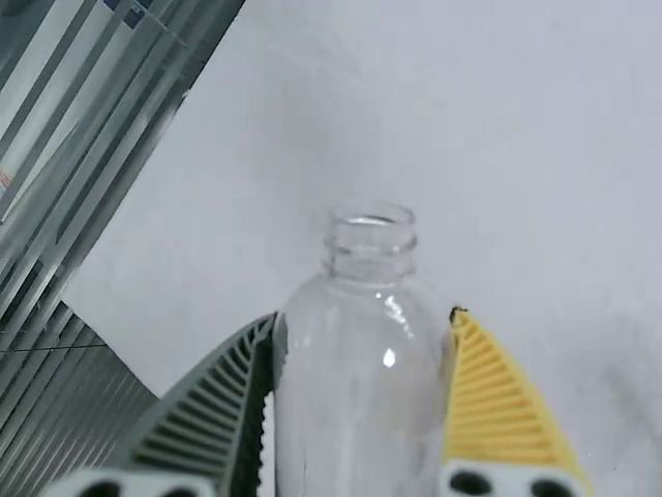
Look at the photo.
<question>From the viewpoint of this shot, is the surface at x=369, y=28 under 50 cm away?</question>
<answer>yep</answer>
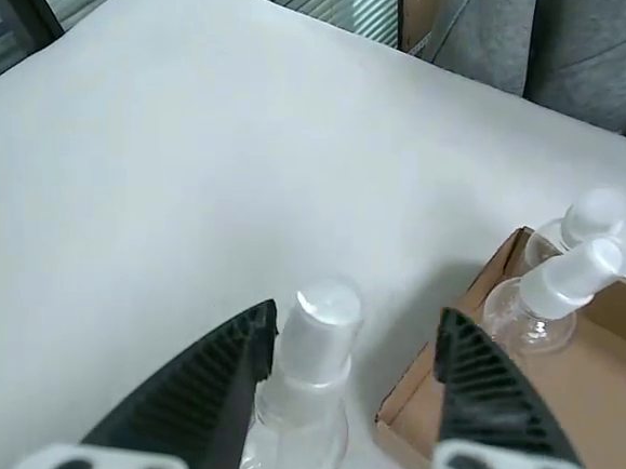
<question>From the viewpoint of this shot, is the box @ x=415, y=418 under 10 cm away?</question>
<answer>nope</answer>
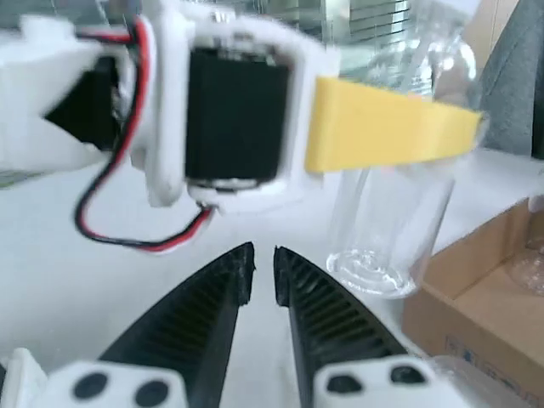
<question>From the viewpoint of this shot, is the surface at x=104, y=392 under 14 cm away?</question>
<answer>yep</answer>
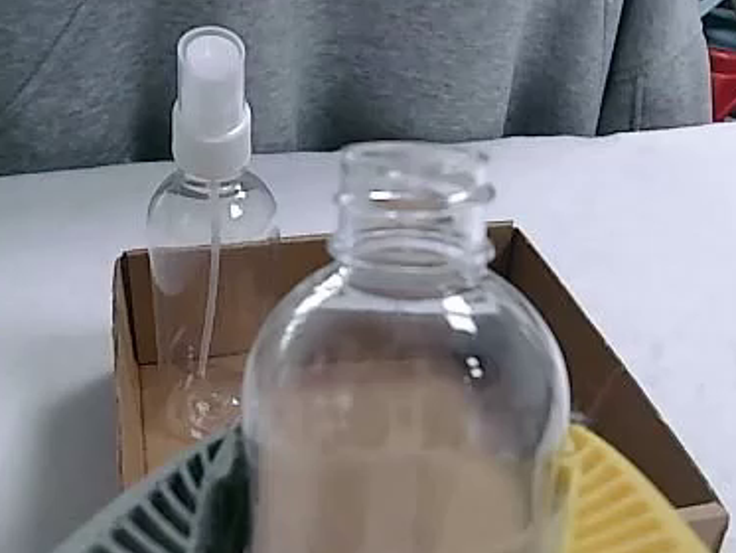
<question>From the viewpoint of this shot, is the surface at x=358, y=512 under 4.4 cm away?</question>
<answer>nope</answer>
